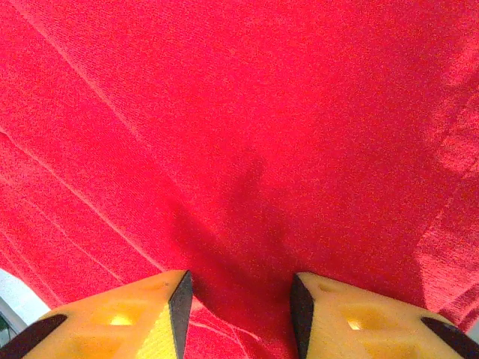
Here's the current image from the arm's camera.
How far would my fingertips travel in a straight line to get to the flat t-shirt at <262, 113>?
~0.054 metres.
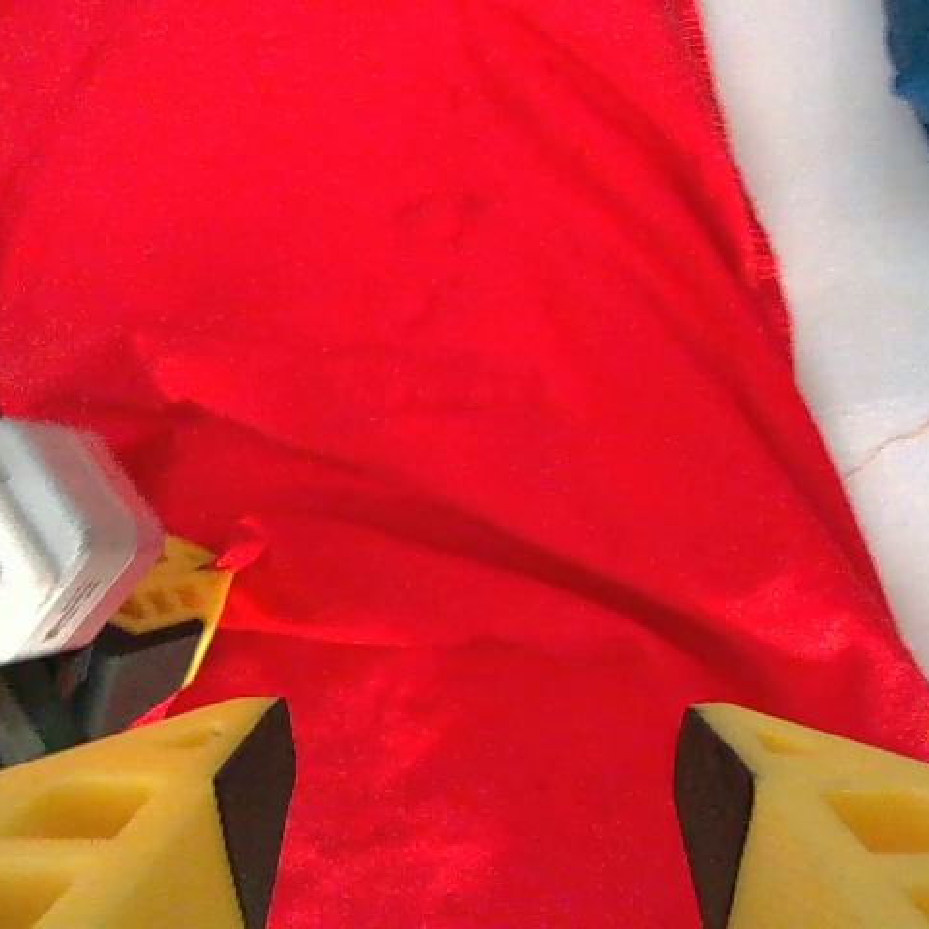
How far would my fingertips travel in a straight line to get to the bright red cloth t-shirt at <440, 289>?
~0.205 metres.
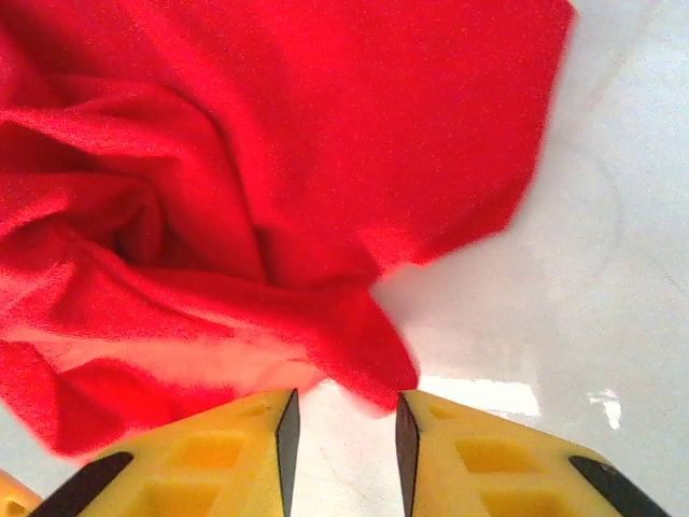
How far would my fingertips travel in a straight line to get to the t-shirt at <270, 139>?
~0.095 metres.
